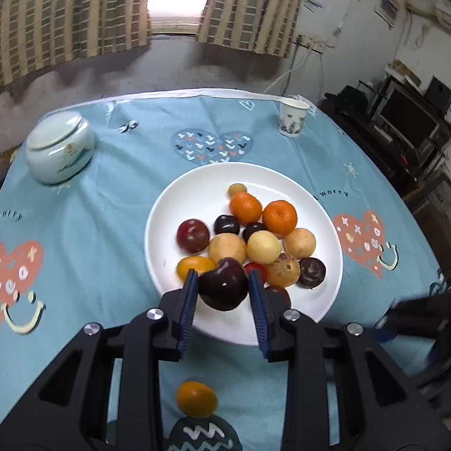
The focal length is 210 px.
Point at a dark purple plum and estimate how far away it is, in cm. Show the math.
Location: (223, 284)
Endpoints: (212, 270), (239, 305)
Span in the image = √((239 − 212)² + (305 − 270)²) = 44 px
True span ≈ 2.7 cm
Distance = focal length × true span ÷ span in the image = 210 × 2.7 ÷ 44 = 12.9 cm
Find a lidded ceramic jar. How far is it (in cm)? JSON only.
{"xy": [59, 152], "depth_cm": 24.1}
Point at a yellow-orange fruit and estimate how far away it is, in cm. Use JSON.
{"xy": [196, 398], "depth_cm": 14.8}
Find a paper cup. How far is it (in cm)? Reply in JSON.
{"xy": [292, 117], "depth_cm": 42.3}
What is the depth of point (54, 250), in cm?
21.4
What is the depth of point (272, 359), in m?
0.065
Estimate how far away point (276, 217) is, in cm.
25.3
